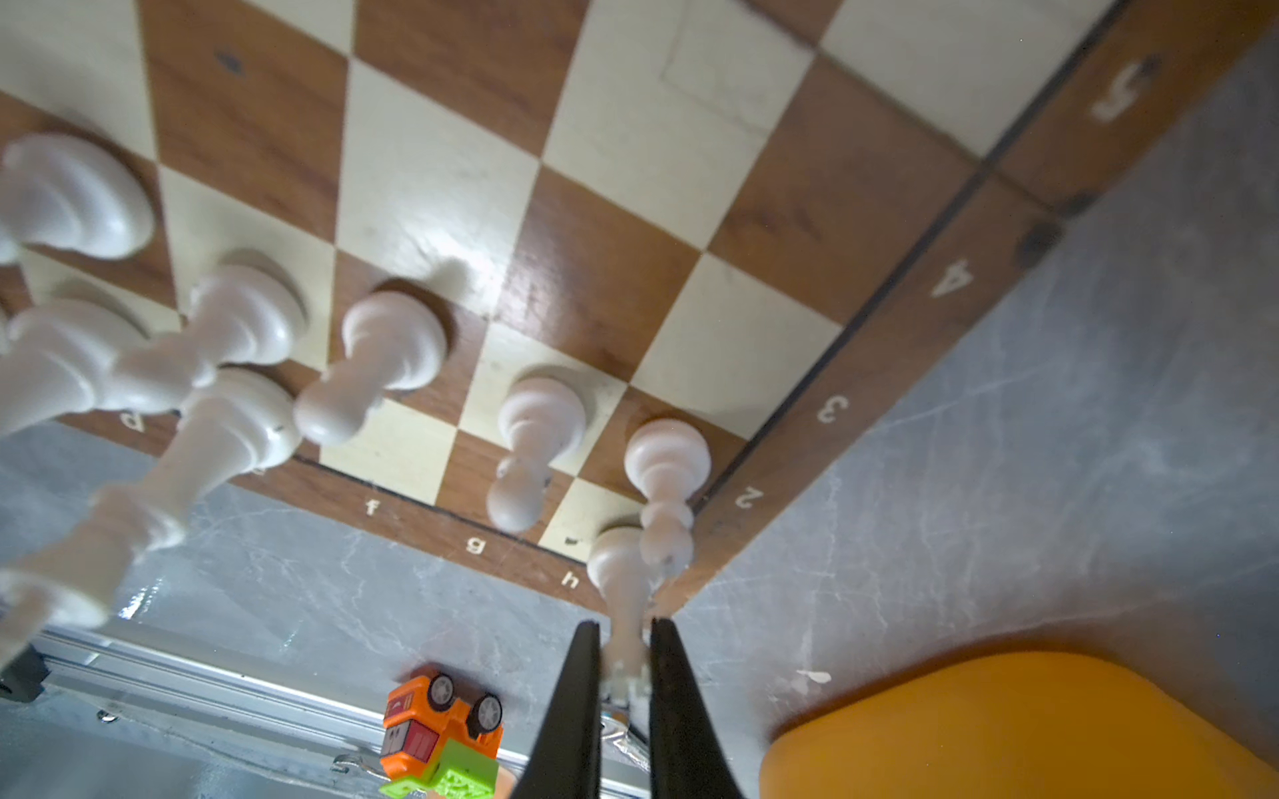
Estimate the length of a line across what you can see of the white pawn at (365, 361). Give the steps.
Physical size ≈ 2.3 cm
Edge pixels: (295, 412), (433, 313)
Size in pixels = sqrt((433 - 295)^2 + (412 - 313)^2) = 170 px
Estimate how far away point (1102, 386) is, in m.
0.091
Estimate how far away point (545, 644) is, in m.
0.165
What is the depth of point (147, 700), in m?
0.234
